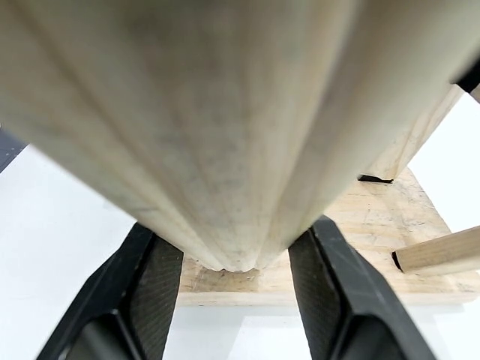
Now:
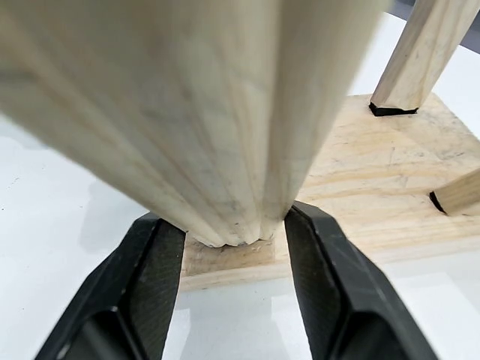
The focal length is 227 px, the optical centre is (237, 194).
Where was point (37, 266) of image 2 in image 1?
[115, 233]
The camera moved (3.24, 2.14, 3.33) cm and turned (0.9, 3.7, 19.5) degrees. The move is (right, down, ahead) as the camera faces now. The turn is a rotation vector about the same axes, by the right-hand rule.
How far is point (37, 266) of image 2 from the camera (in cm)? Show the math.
Match in image 1: (115, 233)
Lens distortion: small
With the camera's turn undone = (115, 233) rotated by (-0.9, -3.7, -19.5) degrees = (117, 281)
Disparity in x = 117 - 37 = 80 px
Pixels from centre = 117 - 237 = -120 px
Depth = (focal length * move right - pixels from centre * move ahead) / disparity = (227 * 3.24 - (-120) * 3.33) / 80 = (735.48 - (-399.6)) / 80 = 1135.08 / 80 = 14.2 cm
